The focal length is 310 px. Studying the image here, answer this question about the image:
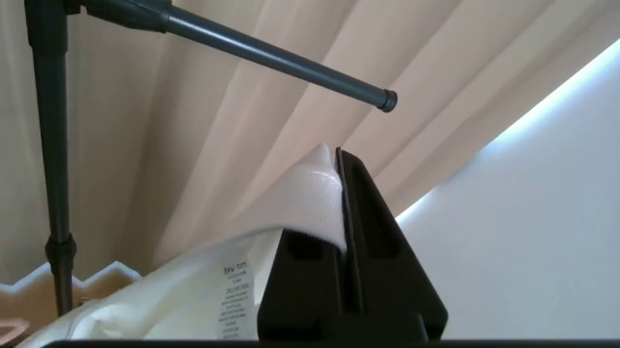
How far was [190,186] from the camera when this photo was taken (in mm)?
836

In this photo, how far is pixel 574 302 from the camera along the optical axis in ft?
2.28

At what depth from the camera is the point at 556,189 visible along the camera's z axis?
0.75 metres

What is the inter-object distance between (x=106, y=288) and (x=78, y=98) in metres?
0.81

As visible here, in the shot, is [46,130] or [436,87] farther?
[436,87]

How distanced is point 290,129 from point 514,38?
1.555ft

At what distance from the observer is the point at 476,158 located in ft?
2.99

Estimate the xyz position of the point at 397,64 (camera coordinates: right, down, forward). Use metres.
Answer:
(0.169, -0.210, 0.610)

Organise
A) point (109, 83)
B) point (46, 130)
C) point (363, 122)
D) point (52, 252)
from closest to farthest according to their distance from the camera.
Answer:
point (46, 130)
point (52, 252)
point (109, 83)
point (363, 122)

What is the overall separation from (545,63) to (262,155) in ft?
2.12

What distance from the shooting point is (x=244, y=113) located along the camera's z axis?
671 millimetres

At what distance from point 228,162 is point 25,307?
0.85 m

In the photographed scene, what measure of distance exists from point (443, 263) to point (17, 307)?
4.330 feet

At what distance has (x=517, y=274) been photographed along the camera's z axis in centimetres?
79.8

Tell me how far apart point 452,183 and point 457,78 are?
399 millimetres

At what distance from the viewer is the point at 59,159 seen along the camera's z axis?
1.049 ft

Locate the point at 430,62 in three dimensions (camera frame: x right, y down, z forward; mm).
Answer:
(235, -216, 616)

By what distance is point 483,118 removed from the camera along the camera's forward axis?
77.5 centimetres

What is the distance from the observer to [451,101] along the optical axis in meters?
0.72

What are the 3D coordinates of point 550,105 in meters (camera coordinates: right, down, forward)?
(0.586, -0.164, 0.768)

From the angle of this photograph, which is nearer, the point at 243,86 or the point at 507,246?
the point at 243,86

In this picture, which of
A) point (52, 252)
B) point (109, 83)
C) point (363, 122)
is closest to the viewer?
point (52, 252)
